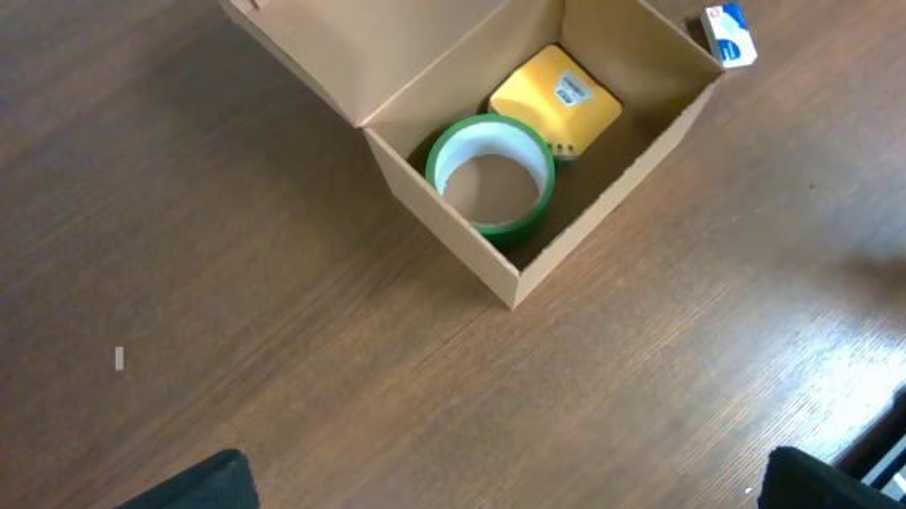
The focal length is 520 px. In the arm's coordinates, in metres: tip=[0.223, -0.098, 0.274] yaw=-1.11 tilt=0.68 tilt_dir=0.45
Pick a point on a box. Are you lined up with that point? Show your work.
Box: at (405, 61)
Going straight down, the gripper lands at: (507, 426)
Error right in the image ≈ -0.068 m
Error up in the image ≈ 0.223 m
Image right, in the arm's axes = (cos(yaw), sin(yaw)) = (cos(-1.11), sin(-1.11)) = (0.445, -0.896)
Image up, in the arm's axes = (-sin(yaw), cos(yaw)) = (0.896, 0.445)
Move = error right × image right + error up × image up = -0.068 × (0.445, -0.896) + 0.223 × (0.896, 0.445) = (0.170, 0.160) m
New position = tip + move = (0.223, -0.098) + (0.170, 0.160) = (0.393, 0.062) m
Distance to move = √(0.170² + 0.160²) = 0.233 m
Lined up (within 0.02 m)? 0.233 ≥ 0.02, so no
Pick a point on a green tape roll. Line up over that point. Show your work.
Green tape roll: at (484, 135)
Going straight down, the gripper lands at: (507, 426)
Error right in the image ≈ -0.021 m
Error up in the image ≈ 0.210 m
Image right, in the arm's axes = (cos(yaw), sin(yaw)) = (cos(-1.11), sin(-1.11)) = (0.445, -0.896)
Image up, in the arm's axes = (-sin(yaw), cos(yaw)) = (0.896, 0.445)
Move = error right × image right + error up × image up = -0.021 × (0.445, -0.896) + 0.210 × (0.896, 0.445) = (0.179, 0.112) m
New position = tip + move = (0.223, -0.098) + (0.179, 0.112) = (0.402, 0.014) m
Distance to move = √(0.179² + 0.112²) = 0.211 m
Lined up before moving (within 0.02 m)? 0.211 ≥ 0.02, so no
